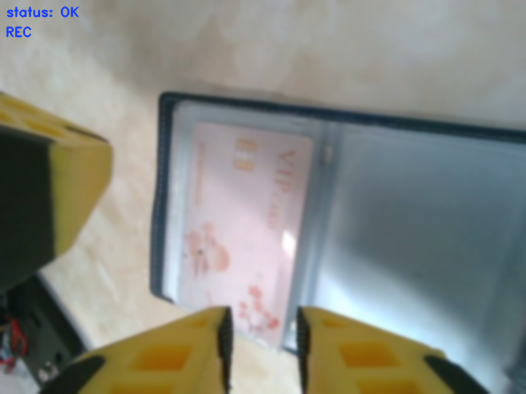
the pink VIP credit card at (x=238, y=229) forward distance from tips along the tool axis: 2.0 inches.
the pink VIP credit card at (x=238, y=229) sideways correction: 0.4 inches to the left.
